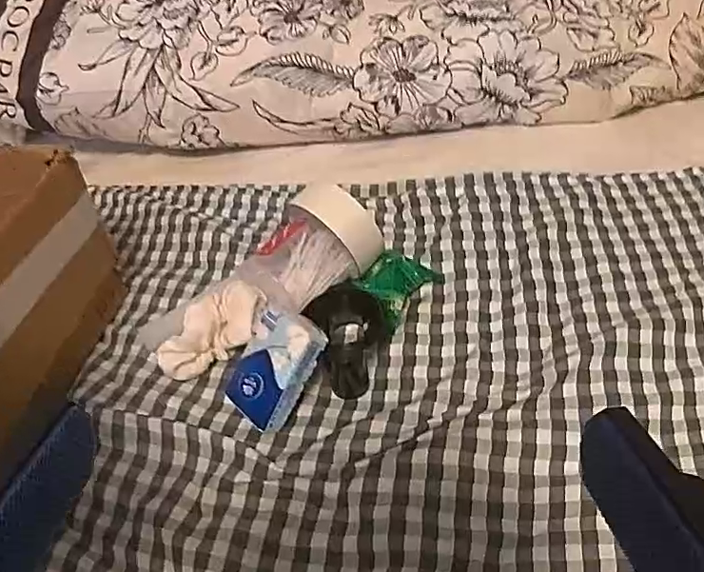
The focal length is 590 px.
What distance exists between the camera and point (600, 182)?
51.0 centimetres

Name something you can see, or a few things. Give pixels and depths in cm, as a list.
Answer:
- cloth (437, 550): 30.3 cm

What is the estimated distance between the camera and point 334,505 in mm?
334

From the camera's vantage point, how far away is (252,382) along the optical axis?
0.38 metres

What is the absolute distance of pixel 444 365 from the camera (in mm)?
408

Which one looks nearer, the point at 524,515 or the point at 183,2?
the point at 524,515

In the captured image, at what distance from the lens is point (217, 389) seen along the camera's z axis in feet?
1.37

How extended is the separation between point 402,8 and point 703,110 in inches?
15.27

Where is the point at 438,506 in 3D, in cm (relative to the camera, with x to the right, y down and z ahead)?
(5.0, 12.9, 32.3)

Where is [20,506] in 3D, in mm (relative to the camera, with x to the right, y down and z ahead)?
(-54, 38, 81)

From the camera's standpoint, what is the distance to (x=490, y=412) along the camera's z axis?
365 millimetres

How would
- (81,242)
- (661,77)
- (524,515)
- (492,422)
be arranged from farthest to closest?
1. (661,77)
2. (81,242)
3. (492,422)
4. (524,515)

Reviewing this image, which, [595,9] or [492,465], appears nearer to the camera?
[492,465]

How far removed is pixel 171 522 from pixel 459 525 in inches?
6.80

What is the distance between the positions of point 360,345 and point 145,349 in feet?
0.60

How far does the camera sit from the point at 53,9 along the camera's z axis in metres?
0.61

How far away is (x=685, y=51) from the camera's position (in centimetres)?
56.8

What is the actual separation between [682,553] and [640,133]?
0.61 m
